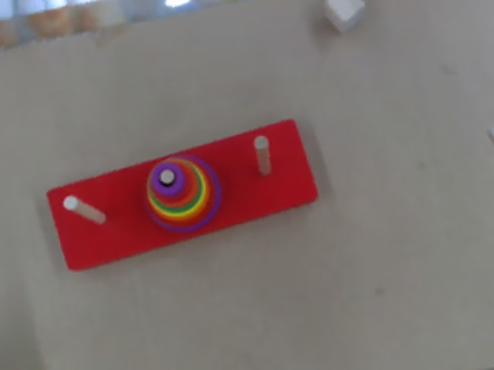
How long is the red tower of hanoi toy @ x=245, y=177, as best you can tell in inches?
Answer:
The longest side of the red tower of hanoi toy @ x=245, y=177 is approximately 6.9 inches.
